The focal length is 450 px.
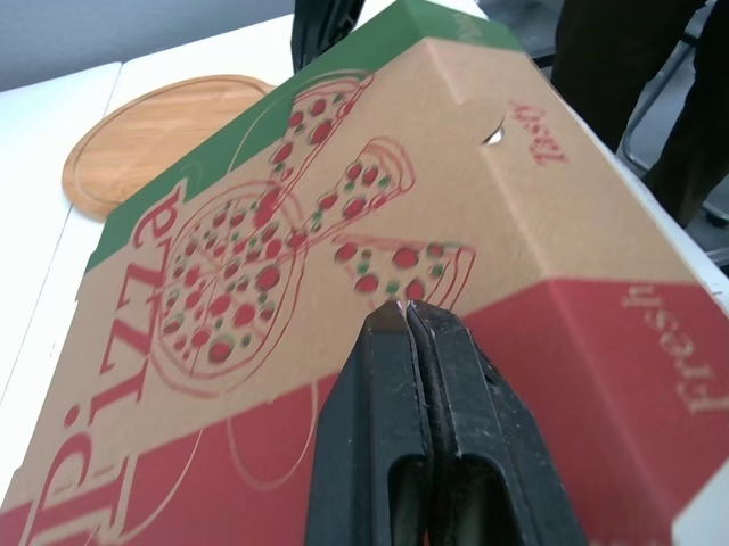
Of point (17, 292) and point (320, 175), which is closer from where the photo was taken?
point (320, 175)

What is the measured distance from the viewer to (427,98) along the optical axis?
141mm

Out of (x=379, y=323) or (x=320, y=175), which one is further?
(x=320, y=175)

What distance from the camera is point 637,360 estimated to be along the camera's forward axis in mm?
88

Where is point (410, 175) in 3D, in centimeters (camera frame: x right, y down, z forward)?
(1.3, -2.8, 13.1)

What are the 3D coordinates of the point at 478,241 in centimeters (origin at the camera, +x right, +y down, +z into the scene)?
(2.7, -0.7, 11.0)

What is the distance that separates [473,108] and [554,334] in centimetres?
7.4

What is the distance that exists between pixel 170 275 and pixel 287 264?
68 mm

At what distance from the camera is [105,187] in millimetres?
374

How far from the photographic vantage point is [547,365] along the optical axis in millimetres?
88

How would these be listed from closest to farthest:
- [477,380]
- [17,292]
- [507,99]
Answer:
[477,380] → [507,99] → [17,292]

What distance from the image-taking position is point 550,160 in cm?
12.3

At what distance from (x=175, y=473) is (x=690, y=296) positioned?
14.3cm

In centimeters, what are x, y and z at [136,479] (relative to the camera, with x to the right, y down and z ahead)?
(-7.2, 6.5, 14.0)

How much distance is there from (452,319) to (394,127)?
0.263 ft

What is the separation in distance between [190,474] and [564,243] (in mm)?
119

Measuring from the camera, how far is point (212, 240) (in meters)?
0.178

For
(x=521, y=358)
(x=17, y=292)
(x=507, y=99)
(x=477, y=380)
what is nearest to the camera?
(x=477, y=380)

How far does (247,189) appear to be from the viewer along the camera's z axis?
17.9 centimetres

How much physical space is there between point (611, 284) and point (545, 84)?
0.086 metres

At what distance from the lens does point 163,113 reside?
42.9 centimetres

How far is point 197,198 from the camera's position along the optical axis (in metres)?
0.200
